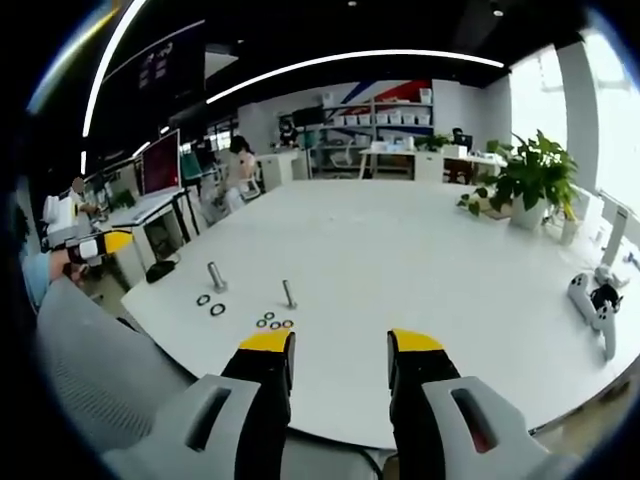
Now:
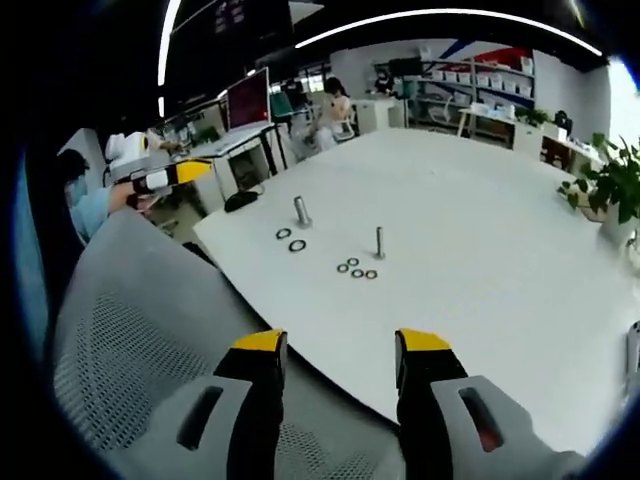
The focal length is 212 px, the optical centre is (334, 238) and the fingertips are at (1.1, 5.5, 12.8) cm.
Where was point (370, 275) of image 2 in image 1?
[286, 324]
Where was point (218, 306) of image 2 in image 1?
[158, 375]
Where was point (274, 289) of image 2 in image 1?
[205, 353]
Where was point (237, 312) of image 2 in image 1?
[177, 380]
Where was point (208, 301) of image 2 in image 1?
[149, 371]
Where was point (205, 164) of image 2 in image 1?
[127, 234]
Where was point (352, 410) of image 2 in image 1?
[308, 444]
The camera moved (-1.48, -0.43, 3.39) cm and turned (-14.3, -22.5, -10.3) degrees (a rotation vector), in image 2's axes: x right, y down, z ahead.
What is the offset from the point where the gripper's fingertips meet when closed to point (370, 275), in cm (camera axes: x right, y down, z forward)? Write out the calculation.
In image 1: (286, 324)
Lens distortion: too large to triangulate
Depth by eye ≈ 32.1 cm
Right of the camera = (x - centre x) * depth / focal length = (370 - 334) * 32.1 / 212 = 5.5 cm
Down from the camera = (y - centre y) * depth / focal length = (275 - 238) * 32.1 / 212 = 5.6 cm
From the fingertips = (right, down, depth) - fingertips = (5.5, 5.6, 32.1) - (1.1, 5.5, 12.8) = (4.4, 0.1, 19.3) cm
Would the fingertips close on that exact spot? no
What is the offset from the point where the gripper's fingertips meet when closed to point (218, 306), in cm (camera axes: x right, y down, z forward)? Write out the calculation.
In image 1: (158, 375)
Lens distortion: too large to triangulate
Depth by eye ≈ 29.3 cm
Right of the camera ≈ -18.9 cm
Down from the camera ≈ 11.1 cm
From the fingertips = (right, down, depth) - fingertips = (-18.9, 11.1, 29.3) - (1.1, 5.5, 12.8) = (-20.0, 5.6, 16.5) cm
Would the fingertips close on that exact spot? no
